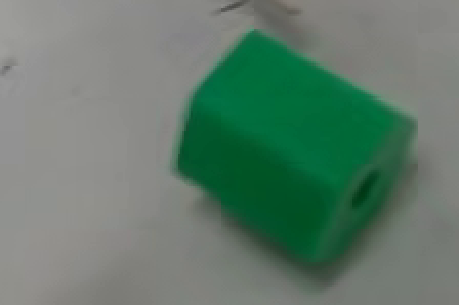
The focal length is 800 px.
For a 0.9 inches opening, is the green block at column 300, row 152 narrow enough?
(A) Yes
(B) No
(B) No

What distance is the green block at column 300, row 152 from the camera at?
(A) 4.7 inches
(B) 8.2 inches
(A) 4.7 inches

